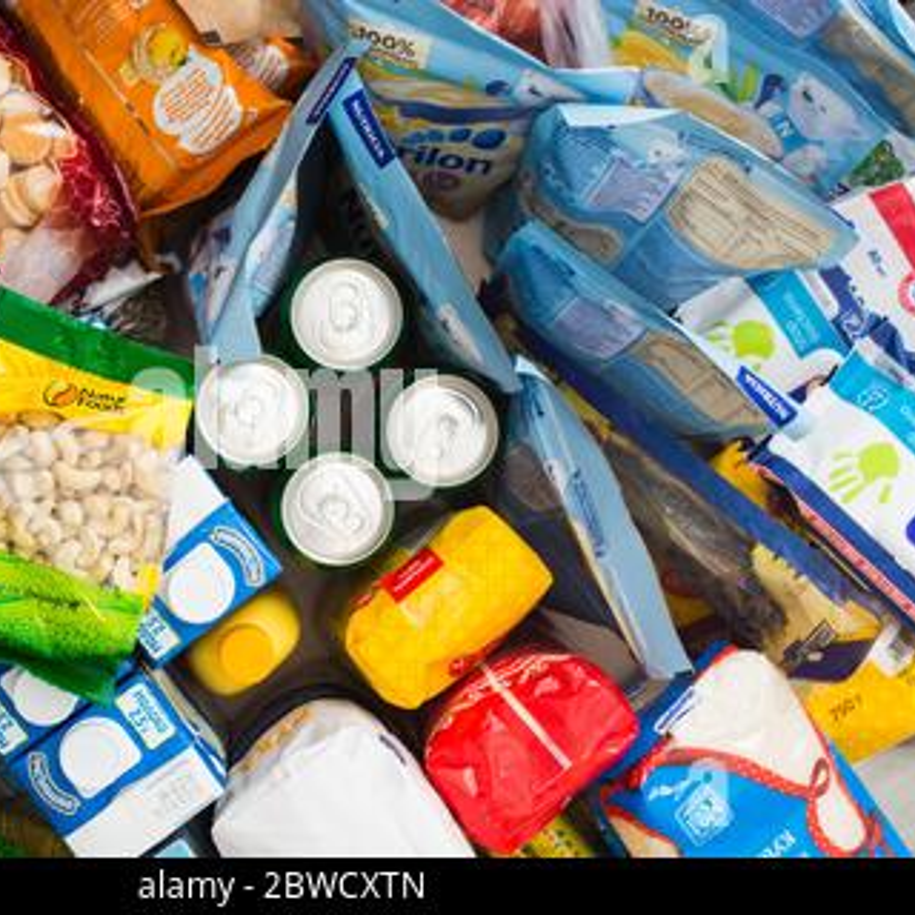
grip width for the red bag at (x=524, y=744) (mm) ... 112
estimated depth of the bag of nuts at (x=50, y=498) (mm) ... 972
